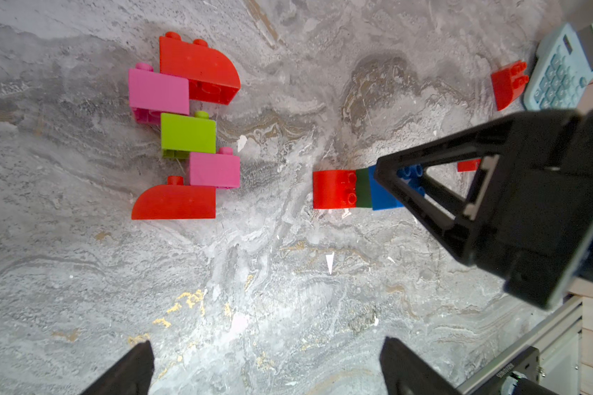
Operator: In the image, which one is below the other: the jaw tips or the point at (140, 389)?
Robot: the point at (140, 389)
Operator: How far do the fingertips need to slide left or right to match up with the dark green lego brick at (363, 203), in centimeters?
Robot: right: 8.3 cm
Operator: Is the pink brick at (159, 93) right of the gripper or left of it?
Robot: left
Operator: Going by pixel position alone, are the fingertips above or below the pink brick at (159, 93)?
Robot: below
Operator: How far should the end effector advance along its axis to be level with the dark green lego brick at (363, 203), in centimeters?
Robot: roughly 12.4 cm
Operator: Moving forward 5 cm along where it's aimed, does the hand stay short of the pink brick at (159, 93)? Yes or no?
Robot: yes
